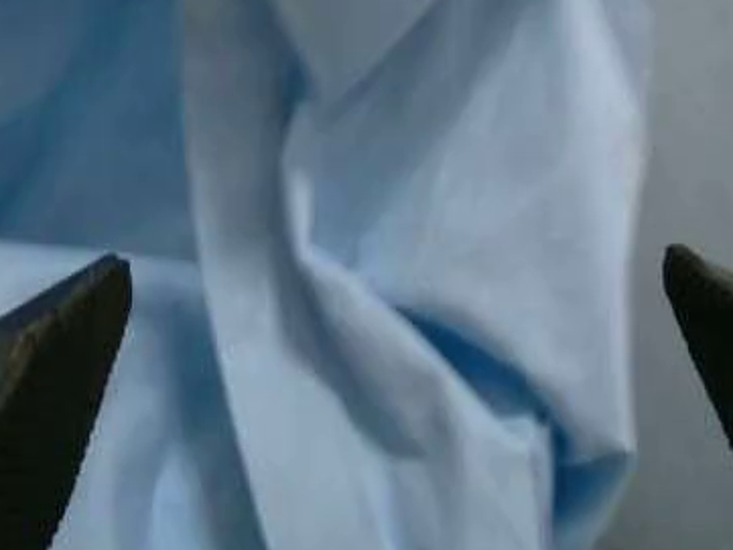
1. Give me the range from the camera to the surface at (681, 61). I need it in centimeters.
51.6 cm
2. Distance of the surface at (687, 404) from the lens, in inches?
20.2 in
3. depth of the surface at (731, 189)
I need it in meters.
0.496 m
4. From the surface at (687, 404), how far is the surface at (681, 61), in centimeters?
19.7 cm
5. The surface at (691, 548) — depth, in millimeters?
513 mm
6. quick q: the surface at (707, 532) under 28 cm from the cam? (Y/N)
N
